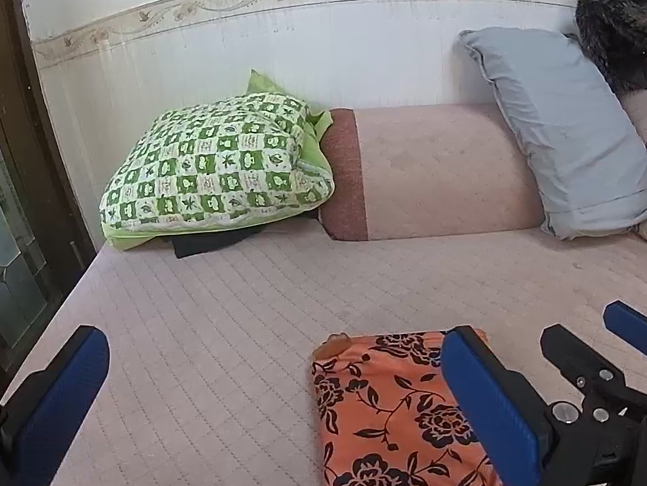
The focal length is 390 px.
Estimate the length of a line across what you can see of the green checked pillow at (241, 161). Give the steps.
Physical span ≈ 48.9 cm
Edge pixels: (105, 192), (318, 144)
Apparent span = sqrt((318 - 105)^2 + (192 - 144)^2) = 218 px
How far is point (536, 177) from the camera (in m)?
0.703
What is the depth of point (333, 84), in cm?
102.5
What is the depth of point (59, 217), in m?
1.171
